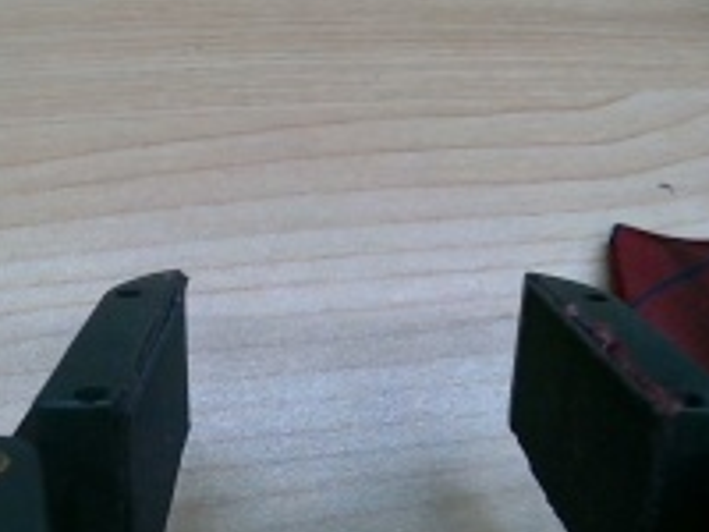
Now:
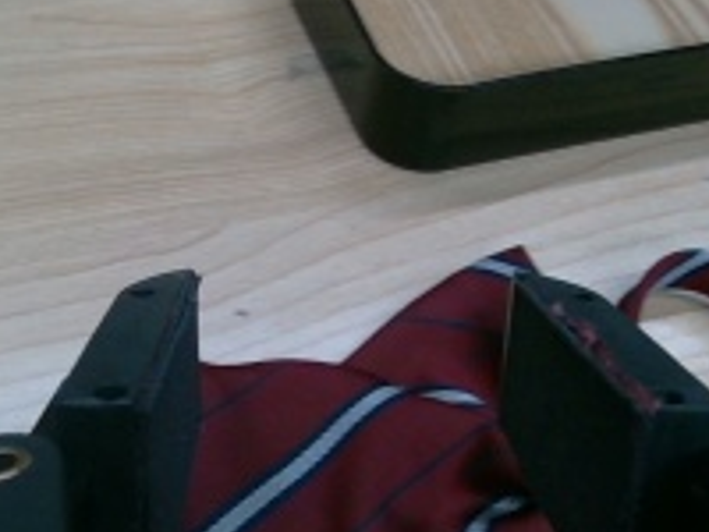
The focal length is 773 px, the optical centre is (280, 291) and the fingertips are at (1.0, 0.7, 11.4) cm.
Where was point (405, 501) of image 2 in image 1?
out of view
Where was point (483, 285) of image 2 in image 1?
out of view
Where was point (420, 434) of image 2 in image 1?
out of view
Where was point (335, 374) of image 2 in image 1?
out of view
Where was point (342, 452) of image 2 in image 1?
out of view
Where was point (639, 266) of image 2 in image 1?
out of view
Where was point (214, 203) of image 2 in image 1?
[619, 66]
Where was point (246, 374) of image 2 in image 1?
[700, 250]
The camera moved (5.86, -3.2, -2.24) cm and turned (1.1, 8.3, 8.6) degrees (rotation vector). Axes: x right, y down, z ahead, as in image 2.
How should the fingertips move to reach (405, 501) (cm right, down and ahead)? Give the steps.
In image 1: out of view, so can't triangulate
Estimated depth: about 14.9 cm
Right of the camera = (x - centre x) * depth / focal length = (405 - 280) * 14.9 / 773 = 2.4 cm
Down from the camera = (y - centre y) * depth / focal length = (501 - 291) * 14.9 / 773 = 4.0 cm
Offset = (right, down, depth) - fingertips = (2.4, 4.0, 14.9) - (1.0, 0.7, 11.4) = (1.4, 3.3, 3.5) cm
Between the fingers? no
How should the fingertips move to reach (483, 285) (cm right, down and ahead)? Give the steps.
In image 1: out of view, so can't triangulate
Estimated depth: about 18.0 cm
Right of the camera = (x - centre x) * depth / focal length = (483 - 280) * 18.0 / 773 = 4.7 cm
Down from the camera = (y - centre y) * depth / focal length = (285 - 291) * 18.0 / 773 = -0.1 cm
Offset = (right, down, depth) - fingertips = (4.7, -0.1, 18.0) - (1.0, 0.7, 11.4) = (3.7, -0.8, 6.6) cm
Between the fingers? no
